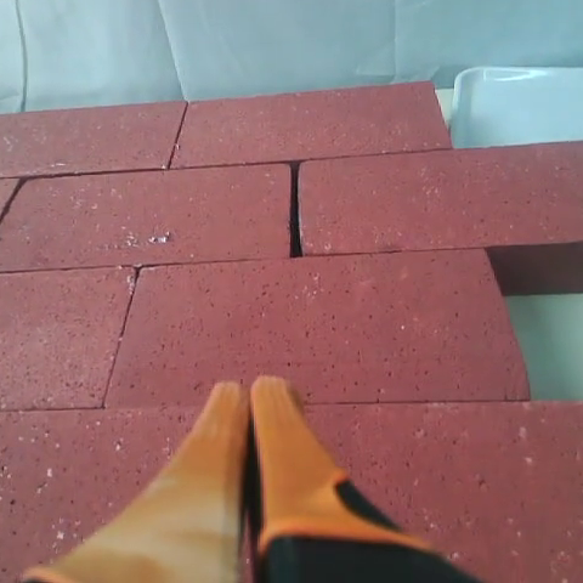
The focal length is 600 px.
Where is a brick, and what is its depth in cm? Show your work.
Pixel: (388, 118)
Endpoints: (180, 135), (441, 114)
Size in the image = √((441 − 180)² + (135 − 114)²) = 262 px
Physical size ≈ 23.4 cm
Depth = focal length × physical size ÷ size in the image = 600 × 23.4 ÷ 262 = 53.6 cm
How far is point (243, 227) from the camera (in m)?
0.45
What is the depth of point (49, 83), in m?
0.74
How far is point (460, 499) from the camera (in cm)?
28.3
